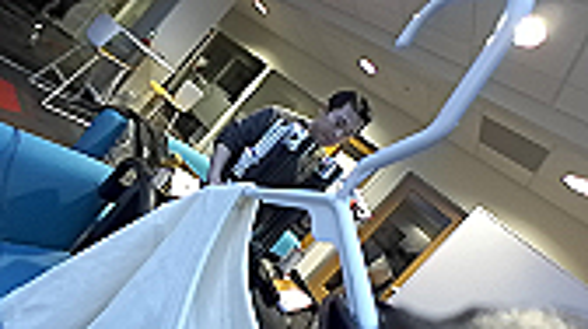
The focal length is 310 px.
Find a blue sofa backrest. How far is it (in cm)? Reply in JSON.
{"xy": [50, 176], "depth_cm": 91.5}
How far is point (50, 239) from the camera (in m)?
0.98
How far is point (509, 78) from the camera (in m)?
2.43
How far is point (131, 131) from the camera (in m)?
1.82
